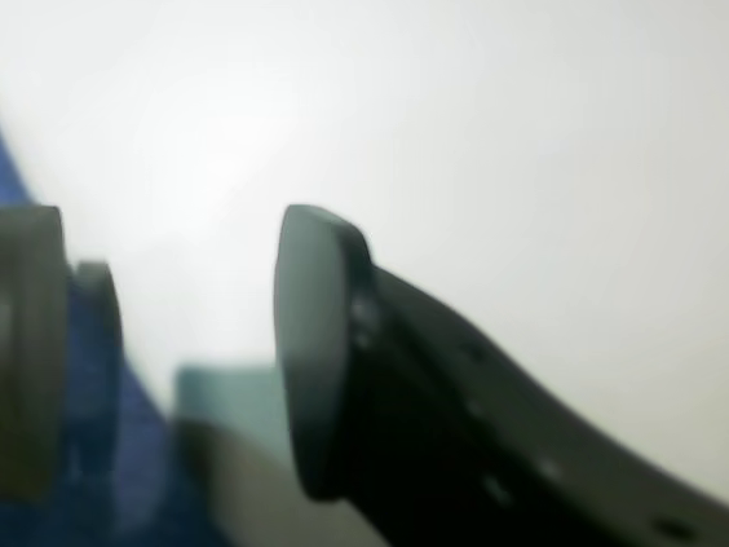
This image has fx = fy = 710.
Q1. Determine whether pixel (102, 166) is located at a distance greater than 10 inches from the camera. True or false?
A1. false

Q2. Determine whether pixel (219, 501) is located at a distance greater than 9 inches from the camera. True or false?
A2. false

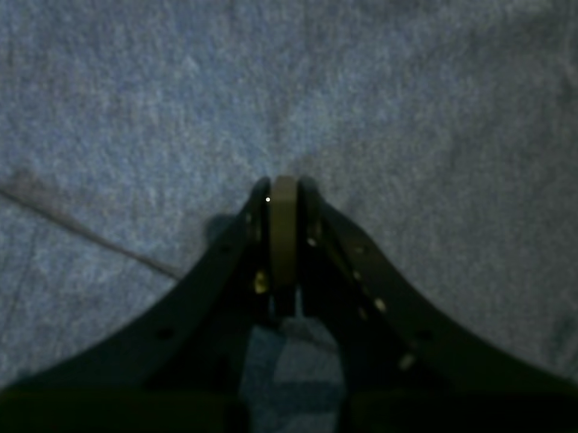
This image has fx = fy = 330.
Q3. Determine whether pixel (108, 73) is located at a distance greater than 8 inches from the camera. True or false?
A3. false

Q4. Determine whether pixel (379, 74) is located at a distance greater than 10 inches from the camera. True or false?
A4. false

